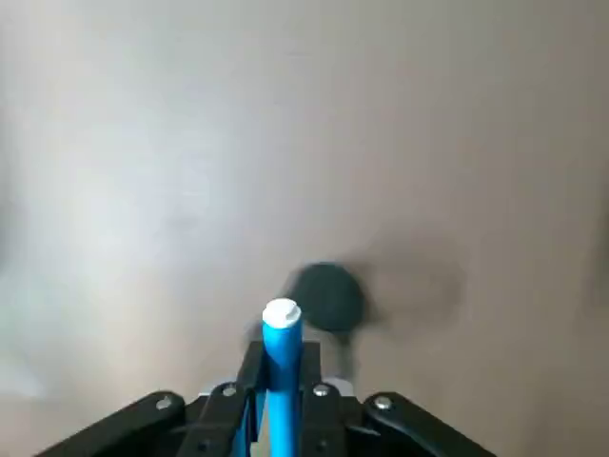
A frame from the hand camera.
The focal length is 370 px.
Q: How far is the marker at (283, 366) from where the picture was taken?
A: I'd estimate 13.4 centimeters.
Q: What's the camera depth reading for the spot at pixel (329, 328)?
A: It's about 34.7 centimeters away.
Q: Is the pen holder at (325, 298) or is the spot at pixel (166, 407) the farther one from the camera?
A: the pen holder at (325, 298)
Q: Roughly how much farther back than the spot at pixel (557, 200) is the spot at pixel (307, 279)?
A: About 9.4 centimeters further away.
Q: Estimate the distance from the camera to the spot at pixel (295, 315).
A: Somewhere near 13.5 centimeters.
